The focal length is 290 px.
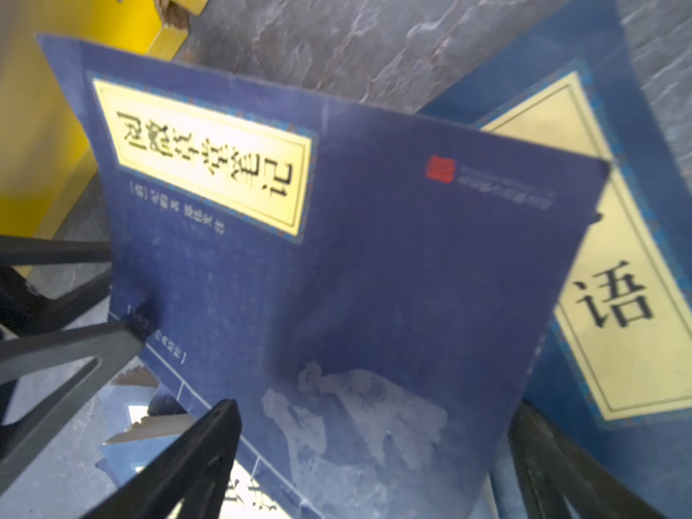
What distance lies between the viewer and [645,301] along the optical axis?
0.073 meters

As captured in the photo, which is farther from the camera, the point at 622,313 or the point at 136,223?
the point at 136,223

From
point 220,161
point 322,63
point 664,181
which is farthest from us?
point 322,63

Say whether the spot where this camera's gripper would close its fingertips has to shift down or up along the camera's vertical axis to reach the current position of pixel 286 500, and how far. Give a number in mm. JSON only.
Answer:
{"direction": "down", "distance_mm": 34}

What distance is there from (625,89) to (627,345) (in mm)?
65

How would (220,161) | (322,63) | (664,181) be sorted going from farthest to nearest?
(322,63), (220,161), (664,181)

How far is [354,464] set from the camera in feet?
0.320

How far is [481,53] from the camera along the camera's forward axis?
0.099 meters

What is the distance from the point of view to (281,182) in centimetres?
9.8

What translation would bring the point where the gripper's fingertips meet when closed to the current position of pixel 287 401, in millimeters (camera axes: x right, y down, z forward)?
(-29, 1, 15)

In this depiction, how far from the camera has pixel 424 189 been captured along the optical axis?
77 millimetres

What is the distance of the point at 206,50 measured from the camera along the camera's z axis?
160 mm

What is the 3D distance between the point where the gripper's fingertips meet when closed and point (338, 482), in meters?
0.025

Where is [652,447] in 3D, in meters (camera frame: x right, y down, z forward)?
(0.086, 0.049, 0.075)

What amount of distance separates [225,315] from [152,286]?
1.89 inches

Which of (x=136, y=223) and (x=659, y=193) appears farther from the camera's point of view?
(x=136, y=223)

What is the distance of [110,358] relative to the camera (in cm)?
13.8

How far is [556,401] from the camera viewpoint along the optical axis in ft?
0.280

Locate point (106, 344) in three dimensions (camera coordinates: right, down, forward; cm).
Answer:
(-10.0, 3.3, 13.4)

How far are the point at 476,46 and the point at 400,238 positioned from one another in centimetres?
7.5

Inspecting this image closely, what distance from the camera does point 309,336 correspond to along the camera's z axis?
0.341 ft

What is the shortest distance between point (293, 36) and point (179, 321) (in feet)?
0.432

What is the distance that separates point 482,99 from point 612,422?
0.317 feet

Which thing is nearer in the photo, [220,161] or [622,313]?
[622,313]

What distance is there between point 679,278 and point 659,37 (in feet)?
0.221

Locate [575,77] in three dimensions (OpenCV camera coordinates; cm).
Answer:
(6.3, -4.7, 7.2)

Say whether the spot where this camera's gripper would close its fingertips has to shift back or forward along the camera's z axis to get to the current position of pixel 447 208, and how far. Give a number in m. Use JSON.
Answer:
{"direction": "back", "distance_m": 0.021}
